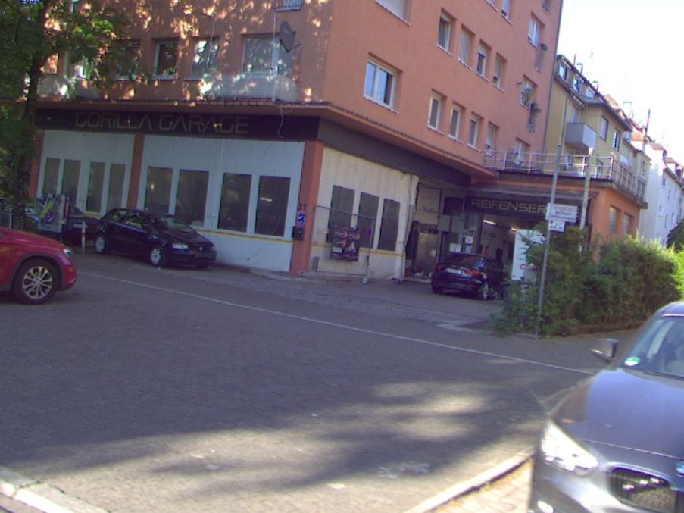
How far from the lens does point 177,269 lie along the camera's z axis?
21897 mm

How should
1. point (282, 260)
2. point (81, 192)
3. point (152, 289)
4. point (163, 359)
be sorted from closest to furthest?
point (163, 359) → point (152, 289) → point (282, 260) → point (81, 192)

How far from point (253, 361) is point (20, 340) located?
2.62 meters

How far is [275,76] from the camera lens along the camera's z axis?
68.0 ft

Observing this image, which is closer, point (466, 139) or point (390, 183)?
point (390, 183)

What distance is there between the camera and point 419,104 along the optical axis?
83.9 feet

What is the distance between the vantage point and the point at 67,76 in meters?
26.0

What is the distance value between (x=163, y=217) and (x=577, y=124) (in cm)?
3139

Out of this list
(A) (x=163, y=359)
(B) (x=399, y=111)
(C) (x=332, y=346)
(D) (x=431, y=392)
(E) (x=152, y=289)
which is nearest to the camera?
(D) (x=431, y=392)

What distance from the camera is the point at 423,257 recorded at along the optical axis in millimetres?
31105

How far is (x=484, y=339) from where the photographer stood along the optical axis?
43.4 feet

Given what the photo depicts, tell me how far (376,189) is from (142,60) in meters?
8.75

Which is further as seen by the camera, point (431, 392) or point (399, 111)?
point (399, 111)

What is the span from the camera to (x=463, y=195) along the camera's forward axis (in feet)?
102

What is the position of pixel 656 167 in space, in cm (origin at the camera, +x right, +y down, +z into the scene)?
(3052, -831, 6996)

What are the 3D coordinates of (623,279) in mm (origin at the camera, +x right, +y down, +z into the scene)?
(6875, 555, 17686)

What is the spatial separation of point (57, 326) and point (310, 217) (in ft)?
38.6

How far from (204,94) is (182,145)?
2.61 meters

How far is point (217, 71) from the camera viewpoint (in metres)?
23.3

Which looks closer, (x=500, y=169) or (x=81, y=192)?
(x=81, y=192)

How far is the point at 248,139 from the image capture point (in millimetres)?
22668

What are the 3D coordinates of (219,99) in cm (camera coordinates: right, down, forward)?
(-362, -451, 2287)

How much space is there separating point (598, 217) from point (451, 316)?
13.5m
